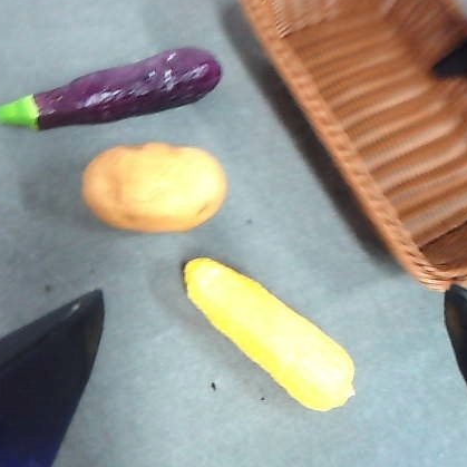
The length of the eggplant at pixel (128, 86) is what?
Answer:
15.9cm
